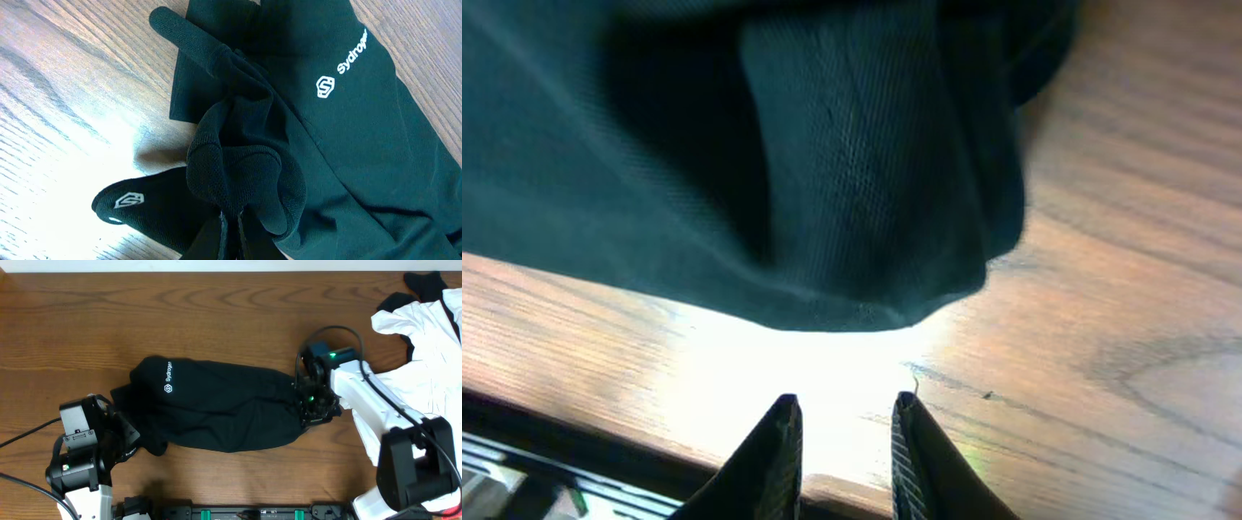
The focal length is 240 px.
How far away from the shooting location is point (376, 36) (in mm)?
305

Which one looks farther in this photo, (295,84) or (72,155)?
(295,84)

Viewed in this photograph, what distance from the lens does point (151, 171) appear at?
0.23m

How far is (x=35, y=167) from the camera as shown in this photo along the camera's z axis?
0.21m

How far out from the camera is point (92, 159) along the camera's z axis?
0.22 metres

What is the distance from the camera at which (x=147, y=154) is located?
9.20 inches

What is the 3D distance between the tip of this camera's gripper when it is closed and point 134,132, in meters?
0.17

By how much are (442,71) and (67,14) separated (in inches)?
18.75

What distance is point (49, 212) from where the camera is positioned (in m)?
0.21

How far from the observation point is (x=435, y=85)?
337 millimetres

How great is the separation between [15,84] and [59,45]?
5.0cm

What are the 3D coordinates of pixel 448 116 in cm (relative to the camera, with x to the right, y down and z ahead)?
(32.2, -2.0, 34.6)

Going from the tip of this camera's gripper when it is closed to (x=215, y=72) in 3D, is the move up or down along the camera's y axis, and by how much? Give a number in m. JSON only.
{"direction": "up", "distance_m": 0.091}

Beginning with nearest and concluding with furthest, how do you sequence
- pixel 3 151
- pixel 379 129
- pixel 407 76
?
pixel 3 151 → pixel 379 129 → pixel 407 76

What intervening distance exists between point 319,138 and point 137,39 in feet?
0.73

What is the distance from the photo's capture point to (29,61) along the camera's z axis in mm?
204

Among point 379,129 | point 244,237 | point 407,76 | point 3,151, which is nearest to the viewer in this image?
point 244,237

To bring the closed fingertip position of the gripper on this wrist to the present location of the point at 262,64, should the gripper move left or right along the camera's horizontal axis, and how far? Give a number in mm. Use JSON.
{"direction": "right", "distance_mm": 33}

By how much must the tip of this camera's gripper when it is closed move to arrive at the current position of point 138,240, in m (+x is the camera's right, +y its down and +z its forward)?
(-0.094, 0.077, 0.139)

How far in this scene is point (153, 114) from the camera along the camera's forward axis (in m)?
0.23

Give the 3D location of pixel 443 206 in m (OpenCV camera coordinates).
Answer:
(0.307, 0.110, 0.338)

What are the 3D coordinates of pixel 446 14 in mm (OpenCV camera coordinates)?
(310, -169, 338)

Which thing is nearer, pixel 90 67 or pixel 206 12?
pixel 90 67

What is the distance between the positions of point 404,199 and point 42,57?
0.45 meters

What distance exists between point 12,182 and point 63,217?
0.173 ft

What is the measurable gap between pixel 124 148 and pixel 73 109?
2.22 inches

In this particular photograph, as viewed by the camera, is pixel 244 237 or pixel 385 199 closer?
pixel 244 237
